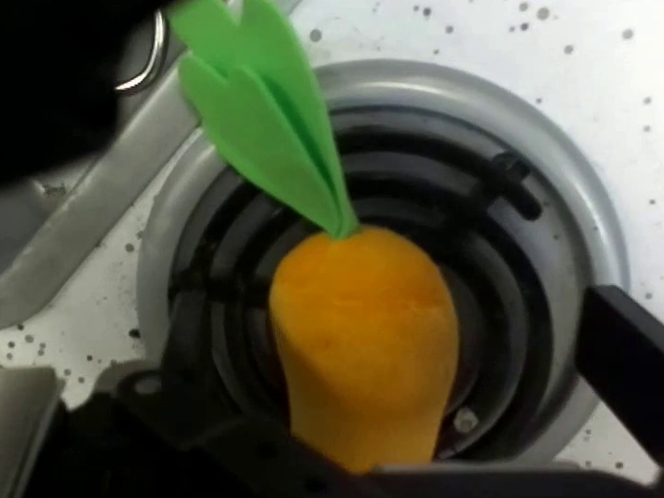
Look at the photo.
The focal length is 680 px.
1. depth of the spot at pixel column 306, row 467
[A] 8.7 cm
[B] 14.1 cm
A
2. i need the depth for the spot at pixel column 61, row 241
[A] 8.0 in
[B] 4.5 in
A
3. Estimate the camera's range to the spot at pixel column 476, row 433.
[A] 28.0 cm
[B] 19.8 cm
B
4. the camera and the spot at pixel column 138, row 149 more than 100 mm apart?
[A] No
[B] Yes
B
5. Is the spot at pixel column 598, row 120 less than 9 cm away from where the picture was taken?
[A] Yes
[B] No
B
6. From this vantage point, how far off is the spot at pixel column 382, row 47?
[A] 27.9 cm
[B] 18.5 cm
B
